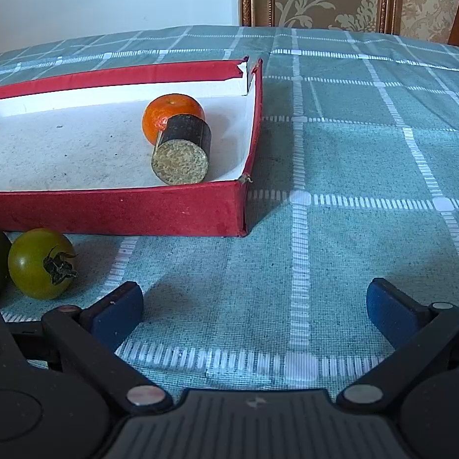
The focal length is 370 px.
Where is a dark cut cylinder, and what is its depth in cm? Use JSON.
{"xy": [180, 157], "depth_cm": 20.8}
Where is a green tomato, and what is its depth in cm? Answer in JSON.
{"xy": [40, 256], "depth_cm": 14.2}
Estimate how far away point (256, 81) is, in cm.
28.6
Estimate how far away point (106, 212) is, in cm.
17.6
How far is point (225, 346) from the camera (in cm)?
14.0
